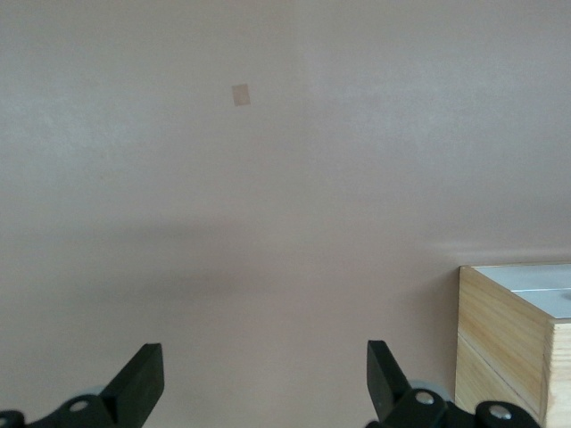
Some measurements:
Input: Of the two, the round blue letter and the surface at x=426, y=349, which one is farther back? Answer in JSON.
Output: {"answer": null}
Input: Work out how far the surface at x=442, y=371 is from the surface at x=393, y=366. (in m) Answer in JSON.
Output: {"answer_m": 0.555}
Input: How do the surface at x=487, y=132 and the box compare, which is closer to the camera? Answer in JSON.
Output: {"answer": "box"}
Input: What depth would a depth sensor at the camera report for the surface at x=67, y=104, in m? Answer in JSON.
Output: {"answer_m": 0.519}
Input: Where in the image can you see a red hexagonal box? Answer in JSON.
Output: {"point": null}
